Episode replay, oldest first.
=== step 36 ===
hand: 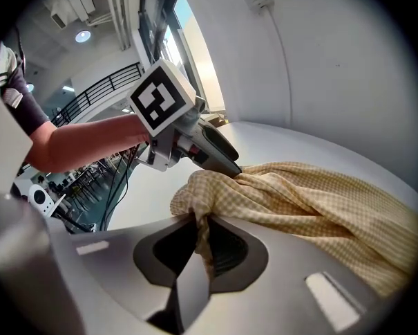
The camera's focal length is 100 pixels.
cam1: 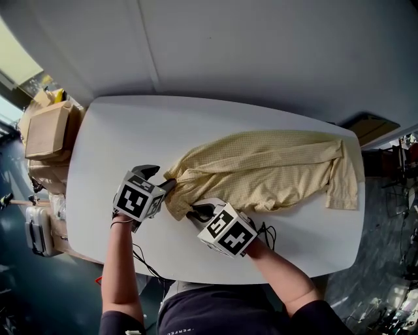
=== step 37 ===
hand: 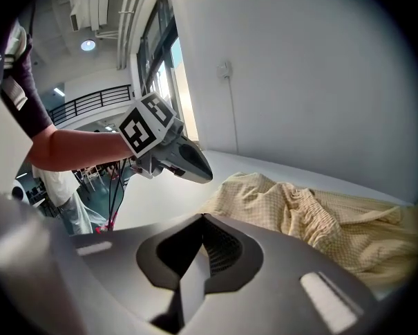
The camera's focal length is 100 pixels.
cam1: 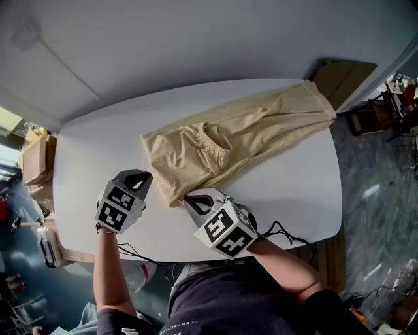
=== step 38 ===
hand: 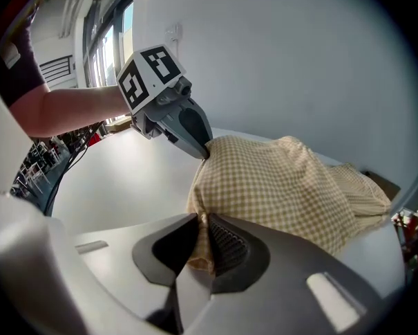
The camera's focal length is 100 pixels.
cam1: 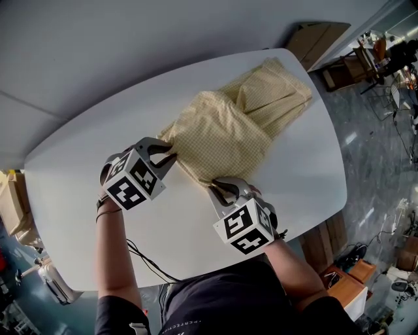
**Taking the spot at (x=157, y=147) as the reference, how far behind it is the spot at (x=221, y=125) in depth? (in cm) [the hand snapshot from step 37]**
49 centimetres.

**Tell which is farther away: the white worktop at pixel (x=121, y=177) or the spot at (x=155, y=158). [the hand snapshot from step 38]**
The spot at (x=155, y=158).

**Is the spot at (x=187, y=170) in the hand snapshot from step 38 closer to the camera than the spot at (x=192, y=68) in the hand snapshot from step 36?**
Yes.

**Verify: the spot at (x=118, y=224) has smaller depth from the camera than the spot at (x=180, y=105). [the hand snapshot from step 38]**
Yes.

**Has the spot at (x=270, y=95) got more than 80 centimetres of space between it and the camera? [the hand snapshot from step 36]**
No.

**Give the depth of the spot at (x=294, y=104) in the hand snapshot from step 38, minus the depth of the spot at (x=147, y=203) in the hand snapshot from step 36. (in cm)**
10 centimetres.

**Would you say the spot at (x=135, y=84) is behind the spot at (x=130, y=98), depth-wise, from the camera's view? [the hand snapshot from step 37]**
No.

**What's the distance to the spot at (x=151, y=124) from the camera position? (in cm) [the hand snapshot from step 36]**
11 centimetres.

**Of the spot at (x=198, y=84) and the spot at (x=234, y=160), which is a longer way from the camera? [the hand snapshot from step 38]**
The spot at (x=198, y=84).

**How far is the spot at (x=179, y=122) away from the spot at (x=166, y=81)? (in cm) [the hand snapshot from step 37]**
195 centimetres.

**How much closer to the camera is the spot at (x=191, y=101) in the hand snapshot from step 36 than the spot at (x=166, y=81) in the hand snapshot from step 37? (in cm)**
130 centimetres.

